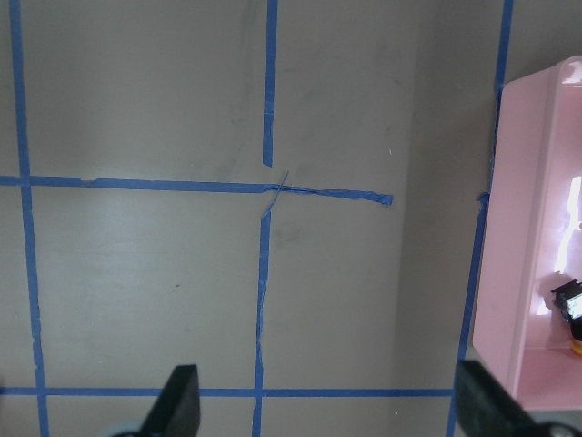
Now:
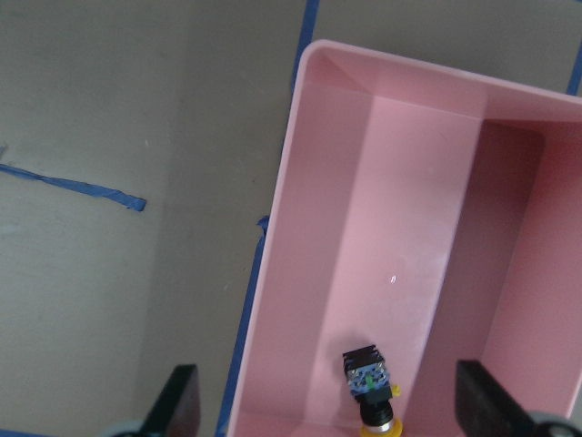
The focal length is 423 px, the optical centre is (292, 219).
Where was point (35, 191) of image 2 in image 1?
[310, 202]
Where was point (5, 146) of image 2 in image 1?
[287, 172]
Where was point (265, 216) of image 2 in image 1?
[483, 192]
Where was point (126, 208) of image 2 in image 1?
[379, 204]
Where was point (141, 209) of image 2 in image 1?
[390, 203]
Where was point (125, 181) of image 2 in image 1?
[376, 183]
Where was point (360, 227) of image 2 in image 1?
[557, 188]
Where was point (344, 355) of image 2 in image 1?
[552, 292]
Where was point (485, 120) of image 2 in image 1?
out of view
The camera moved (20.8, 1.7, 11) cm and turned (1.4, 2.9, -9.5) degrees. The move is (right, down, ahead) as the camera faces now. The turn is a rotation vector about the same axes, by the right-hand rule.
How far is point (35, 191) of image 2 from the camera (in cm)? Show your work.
In image 1: (310, 202)
Lens distortion: small
Without the rotation = (310, 202) rotated by (-1.4, -2.9, 9.5) degrees = (290, 214)
Disparity in x = 290 - 35 = 255 px
Pixels from centre = 290 - 292 = -2 px
Depth = (focal length · move right - pixels from centre · move ahead) / disparity = (423 · 20.8 - (-2) · 11) / 255 = (8798.4 - (-22)) / 255 = 8820.4 / 255 = 34.6 cm
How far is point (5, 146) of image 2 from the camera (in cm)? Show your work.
In image 1: (287, 172)
Lens distortion: small
Without the rotation = (287, 172) rotated by (-1.4, -2.9, 9.5) degrees = (273, 180)
Disparity in x = 273 - 5 = 268 px
Pixels from centre = 273 - 292 = -19 px
Depth = (focal length · move right - pixels from centre · move ahead) / disparity = (423 · 20.8 - (-19) · 11) / 268 = (8798.4 - (-209)) / 268 = 9007.4 / 268 = 33.6 cm
